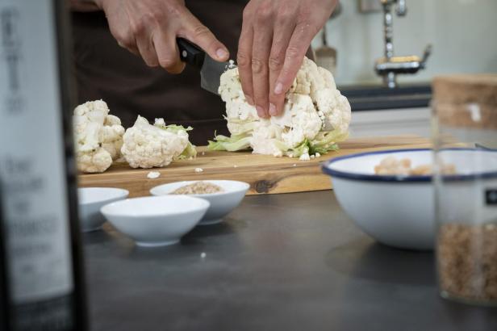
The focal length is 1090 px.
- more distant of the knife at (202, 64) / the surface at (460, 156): the knife at (202, 64)
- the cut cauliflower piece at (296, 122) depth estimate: 1.3 meters
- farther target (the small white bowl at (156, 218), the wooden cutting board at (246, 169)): the wooden cutting board
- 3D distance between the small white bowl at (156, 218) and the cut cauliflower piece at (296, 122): 0.5 meters
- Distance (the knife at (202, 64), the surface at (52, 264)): 0.8 meters
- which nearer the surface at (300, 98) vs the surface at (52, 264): the surface at (52, 264)
